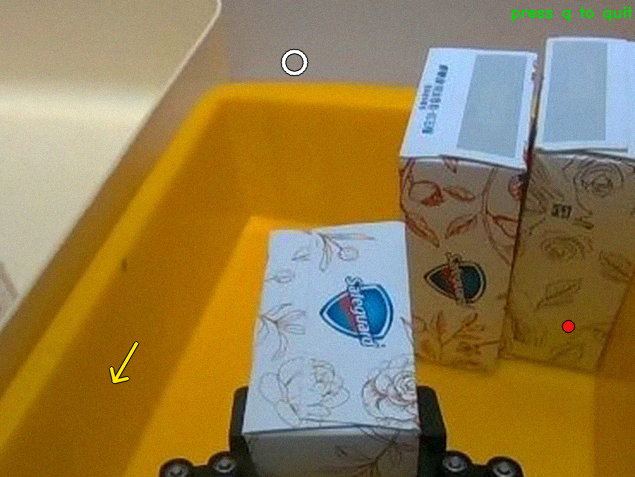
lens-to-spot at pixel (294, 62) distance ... 41 centimeters
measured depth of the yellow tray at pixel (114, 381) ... 22 centimeters
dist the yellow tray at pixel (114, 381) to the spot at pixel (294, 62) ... 25 centimeters
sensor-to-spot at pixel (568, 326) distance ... 23 centimeters
